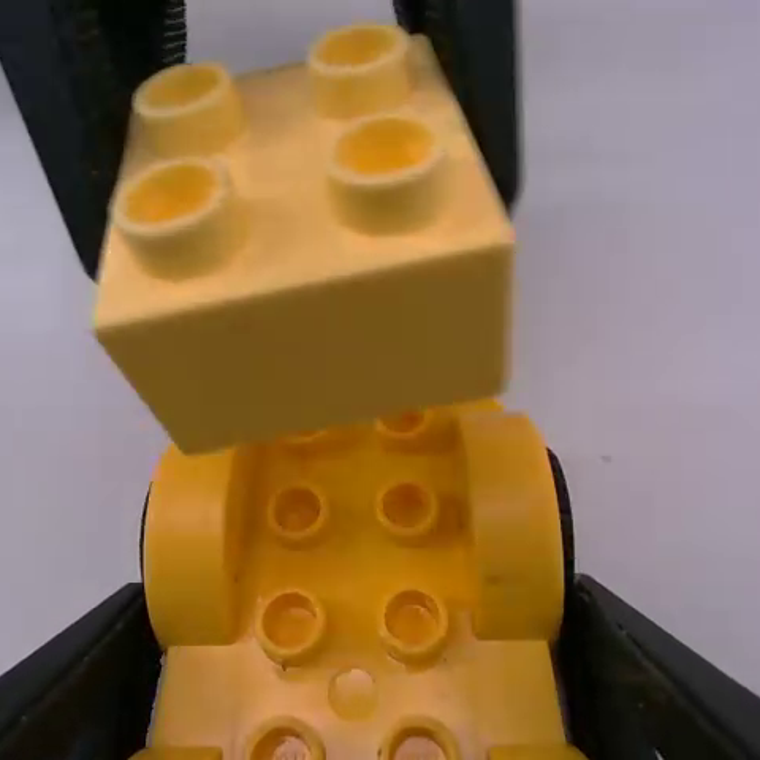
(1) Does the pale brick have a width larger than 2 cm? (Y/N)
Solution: Y
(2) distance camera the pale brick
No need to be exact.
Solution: 5 cm
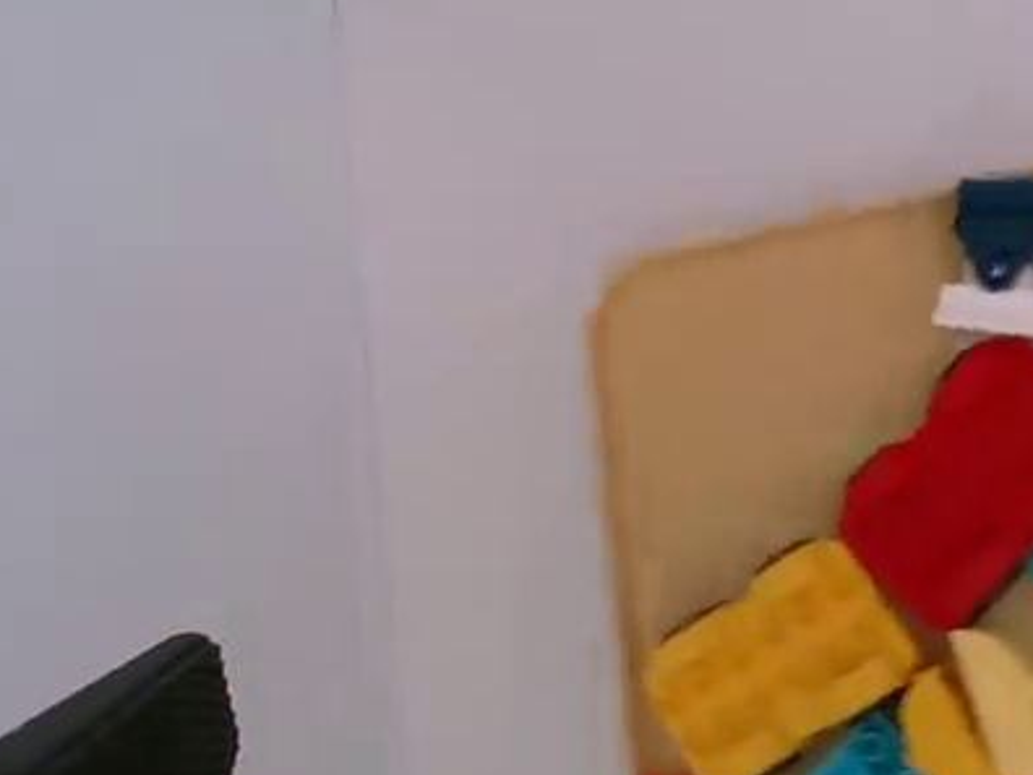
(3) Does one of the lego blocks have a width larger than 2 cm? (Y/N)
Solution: Y
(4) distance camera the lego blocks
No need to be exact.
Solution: 36 cm
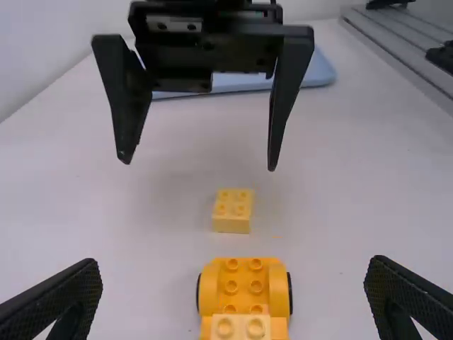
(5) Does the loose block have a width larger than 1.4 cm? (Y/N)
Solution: Y
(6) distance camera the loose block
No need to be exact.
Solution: 23 cm
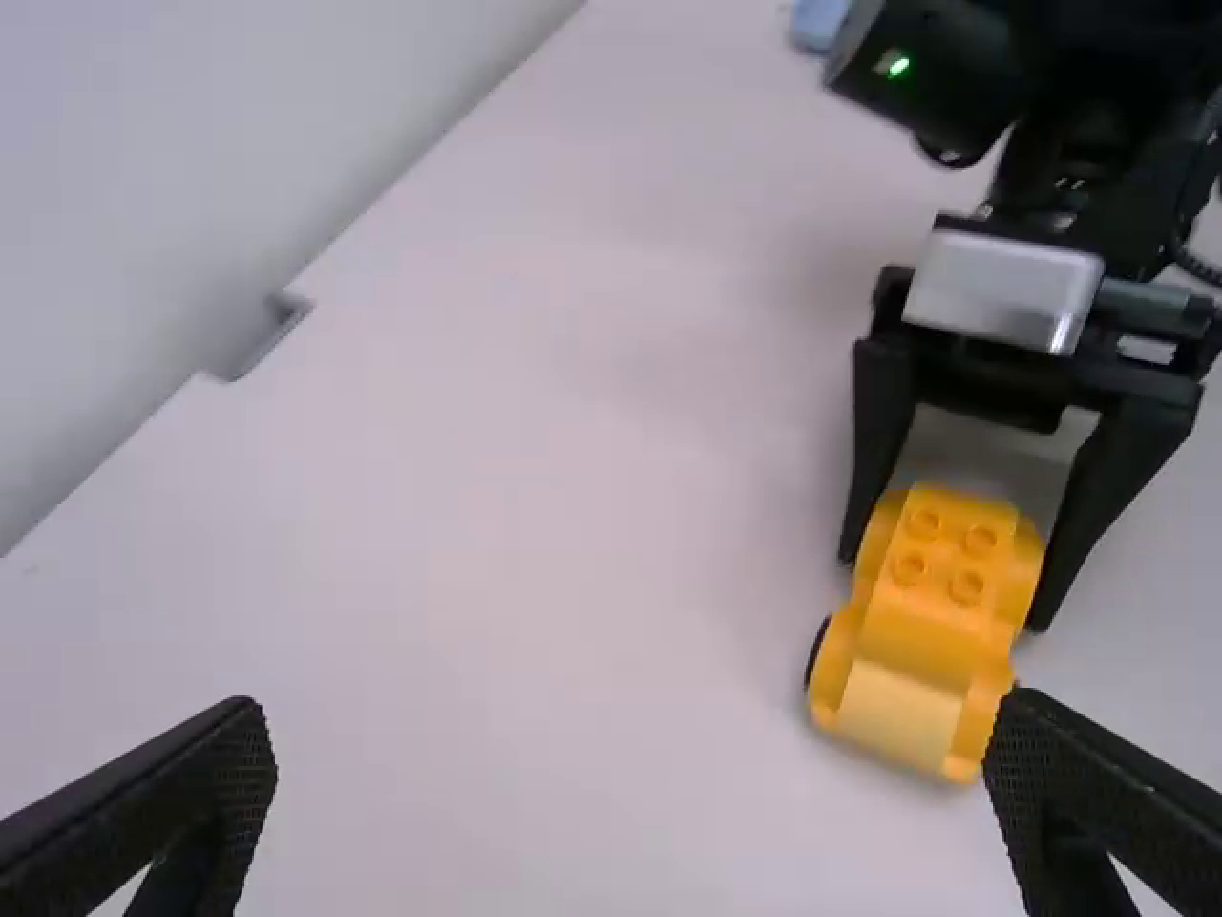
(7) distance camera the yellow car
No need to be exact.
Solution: 22 cm
